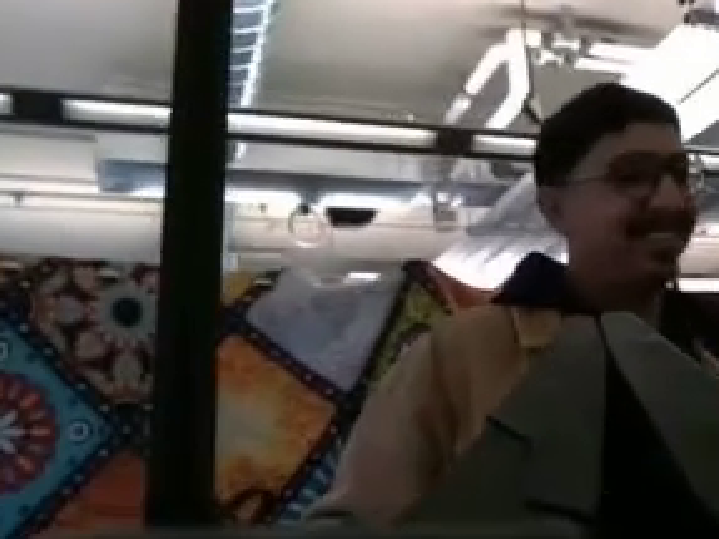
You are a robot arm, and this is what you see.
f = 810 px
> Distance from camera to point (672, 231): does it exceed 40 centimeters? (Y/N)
Y
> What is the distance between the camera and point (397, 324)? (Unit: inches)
It's roughly 79.5 inches from the lens.
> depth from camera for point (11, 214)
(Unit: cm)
The depth is 415.9 centimeters.
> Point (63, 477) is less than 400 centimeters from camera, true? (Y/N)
Y
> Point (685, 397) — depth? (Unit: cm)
7.5 centimeters or so.
